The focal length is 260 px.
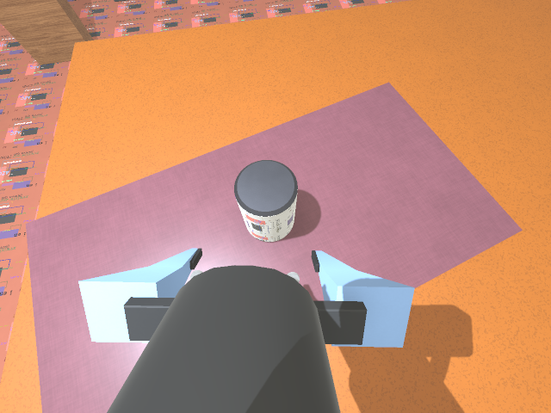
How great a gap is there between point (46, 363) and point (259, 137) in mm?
434

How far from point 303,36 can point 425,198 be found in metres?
0.428

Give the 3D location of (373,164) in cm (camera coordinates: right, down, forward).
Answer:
(16.2, -6.9, 43.8)

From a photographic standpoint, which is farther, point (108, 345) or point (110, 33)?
point (110, 33)

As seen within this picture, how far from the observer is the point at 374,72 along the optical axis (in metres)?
0.524

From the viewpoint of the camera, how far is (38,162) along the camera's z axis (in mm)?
1186

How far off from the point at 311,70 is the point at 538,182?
43.4 centimetres

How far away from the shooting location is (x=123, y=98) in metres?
0.512

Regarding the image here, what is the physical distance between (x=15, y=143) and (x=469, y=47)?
1.753m

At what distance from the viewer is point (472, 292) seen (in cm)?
35.5

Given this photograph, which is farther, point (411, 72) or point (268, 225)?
point (411, 72)

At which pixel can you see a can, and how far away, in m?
[267,199], 0.295 m

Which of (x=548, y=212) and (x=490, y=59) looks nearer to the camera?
(x=548, y=212)

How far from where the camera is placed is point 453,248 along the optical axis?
0.379 meters

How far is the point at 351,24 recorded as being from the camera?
0.585 m

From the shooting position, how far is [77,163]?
1.487 ft

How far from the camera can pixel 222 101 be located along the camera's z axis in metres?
0.502

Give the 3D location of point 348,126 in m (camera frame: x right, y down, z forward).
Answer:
(0.130, -0.142, 0.470)
